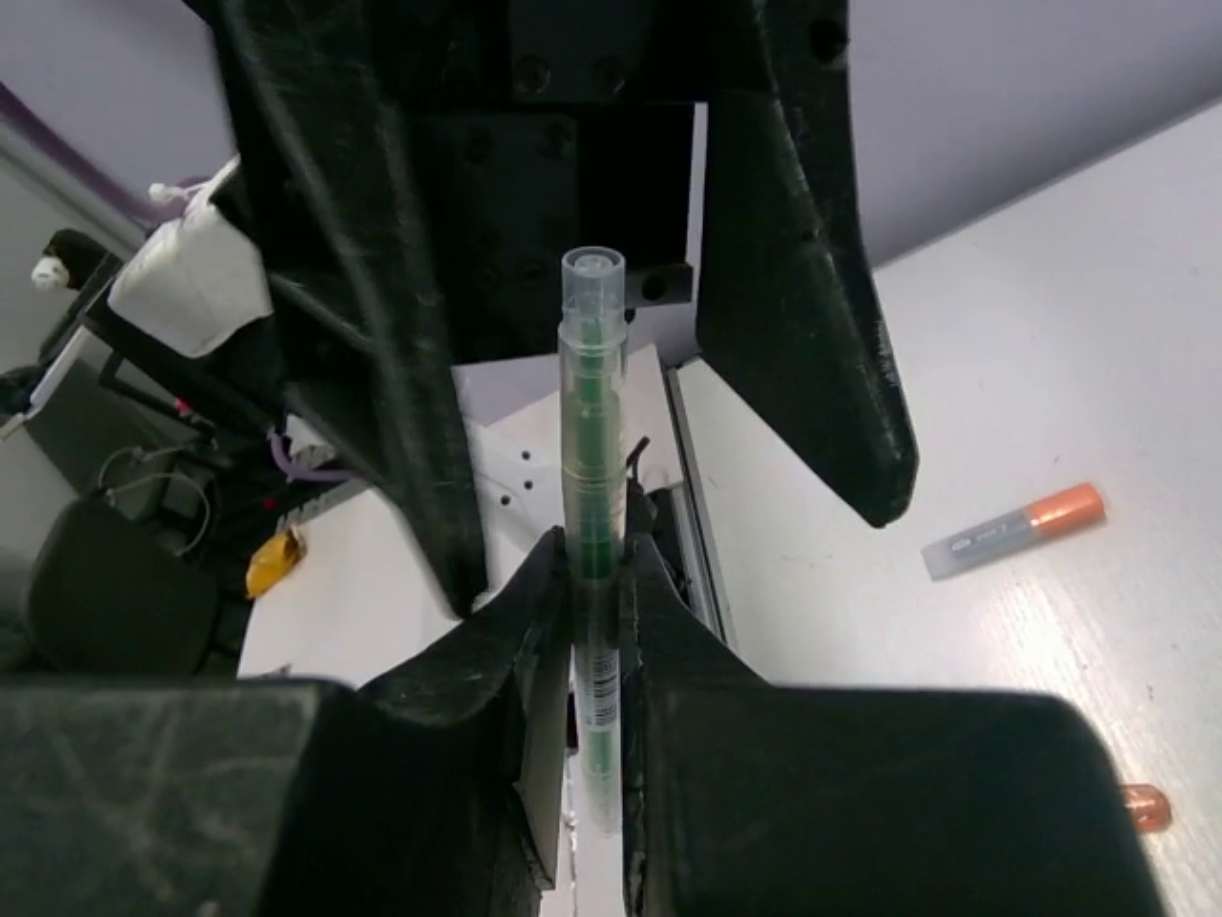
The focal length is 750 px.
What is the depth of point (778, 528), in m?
0.619
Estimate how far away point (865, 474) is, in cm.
11.3
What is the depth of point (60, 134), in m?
0.578
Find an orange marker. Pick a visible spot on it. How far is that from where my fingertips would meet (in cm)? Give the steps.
Where the fingertips would meet: pixel (598, 549), depth ≈ 14.9 cm
Orange marker: pixel (1075, 507), depth ≈ 49.3 cm
Forward = object depth - fingertip depth = 49.3 - 14.9 = 34.4 cm
Right of the fingertips ≈ 30.3 cm
Down from the fingertips ≈ 1.7 cm
Straight-line distance = √(forward² + right² + down²) = √(34.4² + 30.3² + 1.7²) = 45.9 cm
